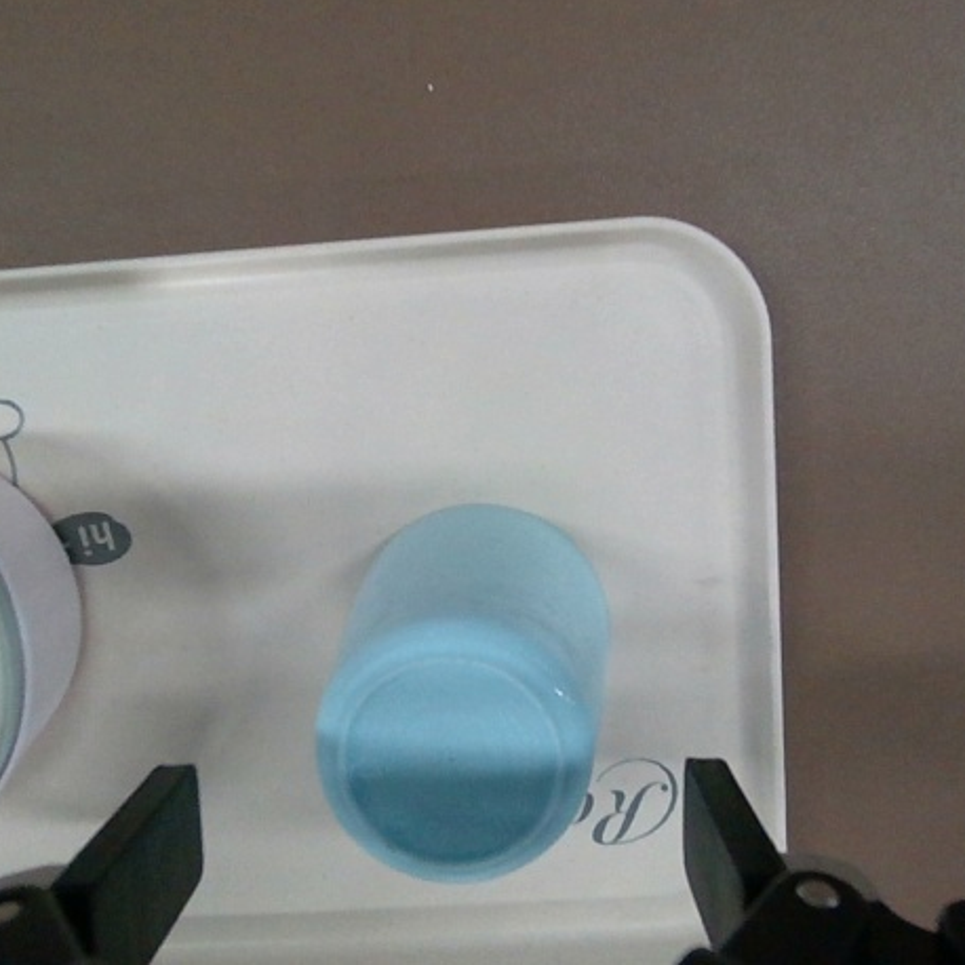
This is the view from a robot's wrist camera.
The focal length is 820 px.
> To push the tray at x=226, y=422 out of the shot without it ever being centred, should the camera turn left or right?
right
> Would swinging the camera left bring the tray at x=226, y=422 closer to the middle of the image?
yes
